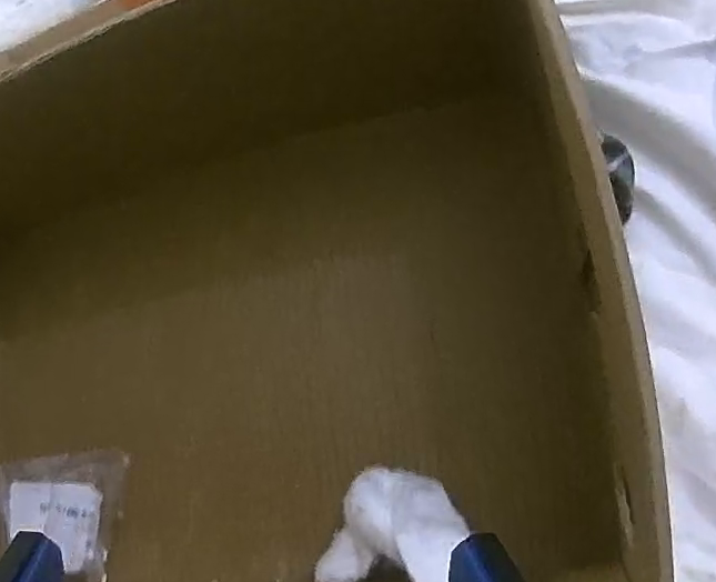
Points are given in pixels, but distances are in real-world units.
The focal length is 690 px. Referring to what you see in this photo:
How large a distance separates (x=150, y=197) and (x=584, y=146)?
0.205 m

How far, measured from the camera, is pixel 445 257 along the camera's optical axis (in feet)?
0.820

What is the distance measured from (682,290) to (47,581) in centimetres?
24.2

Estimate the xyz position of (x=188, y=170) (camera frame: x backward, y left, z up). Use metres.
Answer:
(-0.287, 0.072, 0.053)

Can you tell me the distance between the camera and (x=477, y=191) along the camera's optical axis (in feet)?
0.823

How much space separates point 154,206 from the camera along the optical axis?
290 millimetres

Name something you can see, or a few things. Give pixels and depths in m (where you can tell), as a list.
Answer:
- clear plastic packet (62, 511)
- open cardboard box (598, 401)
- white soft wad (395, 523): 0.208 m

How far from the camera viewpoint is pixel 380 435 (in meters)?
0.244

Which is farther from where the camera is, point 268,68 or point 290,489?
point 290,489

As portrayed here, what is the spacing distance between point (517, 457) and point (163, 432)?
14.2 cm

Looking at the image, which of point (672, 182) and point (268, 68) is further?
point (672, 182)

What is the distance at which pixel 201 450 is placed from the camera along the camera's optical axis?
262 millimetres

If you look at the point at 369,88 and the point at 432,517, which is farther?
the point at 369,88

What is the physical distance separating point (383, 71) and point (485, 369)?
0.110m

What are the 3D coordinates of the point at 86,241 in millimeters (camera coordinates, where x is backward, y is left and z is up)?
(-299, 125, 25)

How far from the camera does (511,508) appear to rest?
0.225m

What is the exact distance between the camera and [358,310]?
0.838ft

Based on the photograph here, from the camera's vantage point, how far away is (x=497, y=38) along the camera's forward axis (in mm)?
216
